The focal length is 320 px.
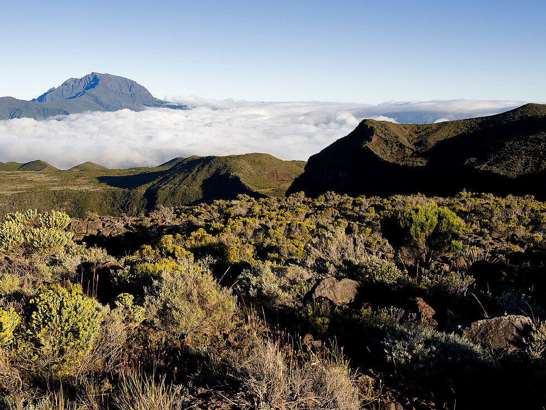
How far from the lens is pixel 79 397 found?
2.75m

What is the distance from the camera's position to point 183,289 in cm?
455

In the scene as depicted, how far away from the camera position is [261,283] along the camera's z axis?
5280mm

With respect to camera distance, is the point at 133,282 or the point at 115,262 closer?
the point at 133,282

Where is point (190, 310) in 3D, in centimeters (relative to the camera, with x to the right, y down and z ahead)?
(-107, 137, 406)

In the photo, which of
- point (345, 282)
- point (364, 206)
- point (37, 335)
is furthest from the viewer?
point (364, 206)

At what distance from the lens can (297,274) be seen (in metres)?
6.03

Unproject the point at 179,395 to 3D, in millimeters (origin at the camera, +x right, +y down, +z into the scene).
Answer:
(-775, 1568, 2577)

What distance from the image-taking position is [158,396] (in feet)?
7.71

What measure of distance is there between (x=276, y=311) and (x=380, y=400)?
6.80 feet

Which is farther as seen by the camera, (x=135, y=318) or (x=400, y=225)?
(x=400, y=225)

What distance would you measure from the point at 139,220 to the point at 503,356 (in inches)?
630

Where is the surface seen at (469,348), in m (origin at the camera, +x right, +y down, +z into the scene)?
(1.94, 1.42, 3.19)

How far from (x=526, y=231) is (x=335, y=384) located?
34.5ft

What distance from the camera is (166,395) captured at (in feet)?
7.64

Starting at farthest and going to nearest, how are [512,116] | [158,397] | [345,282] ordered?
[512,116] → [345,282] → [158,397]

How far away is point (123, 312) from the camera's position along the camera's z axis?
4.15 meters

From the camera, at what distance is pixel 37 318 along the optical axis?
11.3 feet

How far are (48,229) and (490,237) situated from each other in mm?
13121

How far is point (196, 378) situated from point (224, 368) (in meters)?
0.28

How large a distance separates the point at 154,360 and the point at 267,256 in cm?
482

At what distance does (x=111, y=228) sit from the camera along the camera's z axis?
1337 centimetres

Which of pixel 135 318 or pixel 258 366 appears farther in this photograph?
pixel 135 318
